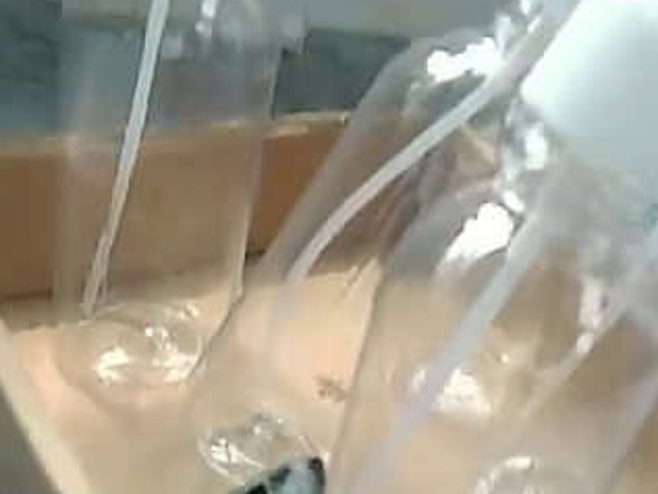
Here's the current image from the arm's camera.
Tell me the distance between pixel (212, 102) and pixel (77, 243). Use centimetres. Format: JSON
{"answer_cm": 4.6}
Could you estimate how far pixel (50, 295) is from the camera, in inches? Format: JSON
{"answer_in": 9.5}
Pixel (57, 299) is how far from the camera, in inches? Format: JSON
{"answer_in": 8.6}
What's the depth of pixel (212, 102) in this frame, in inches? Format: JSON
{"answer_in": 7.3}
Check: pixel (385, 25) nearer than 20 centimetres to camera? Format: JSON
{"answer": false}
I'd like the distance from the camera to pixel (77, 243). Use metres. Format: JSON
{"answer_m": 0.205}
